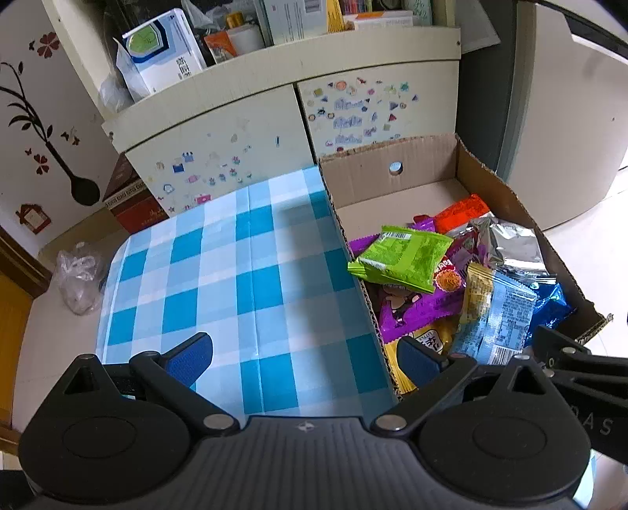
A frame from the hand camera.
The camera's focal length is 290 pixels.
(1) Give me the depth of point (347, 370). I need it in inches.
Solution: 10.1
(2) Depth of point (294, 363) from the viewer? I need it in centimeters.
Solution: 27.2
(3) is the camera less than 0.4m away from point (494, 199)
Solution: Yep
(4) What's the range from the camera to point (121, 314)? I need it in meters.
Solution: 0.364
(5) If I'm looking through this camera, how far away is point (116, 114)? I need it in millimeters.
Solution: 300
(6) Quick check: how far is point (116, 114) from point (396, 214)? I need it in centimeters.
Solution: 40.2
